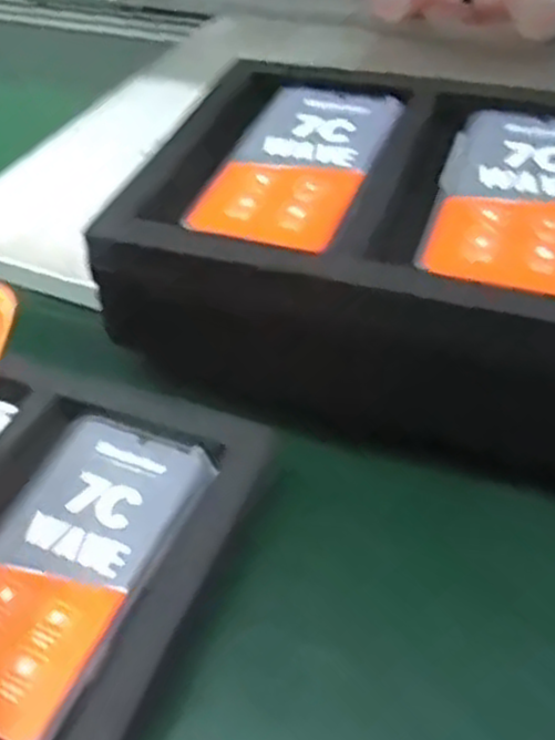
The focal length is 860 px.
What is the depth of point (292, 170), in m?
0.465
